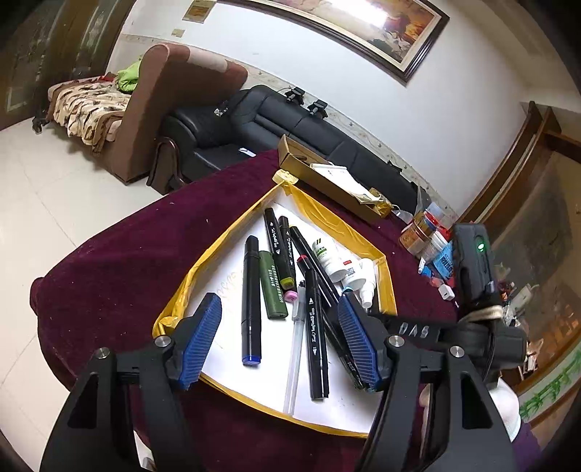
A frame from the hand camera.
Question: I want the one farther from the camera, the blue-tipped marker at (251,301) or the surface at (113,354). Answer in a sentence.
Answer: It's the blue-tipped marker at (251,301).

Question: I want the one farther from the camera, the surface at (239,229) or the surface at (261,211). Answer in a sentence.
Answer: It's the surface at (261,211).

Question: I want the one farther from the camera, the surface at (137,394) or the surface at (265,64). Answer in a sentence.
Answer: It's the surface at (265,64).

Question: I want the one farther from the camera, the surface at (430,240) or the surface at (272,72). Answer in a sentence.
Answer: It's the surface at (272,72).

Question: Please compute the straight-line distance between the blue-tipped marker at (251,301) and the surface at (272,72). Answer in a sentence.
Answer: I get 191.5 centimeters.

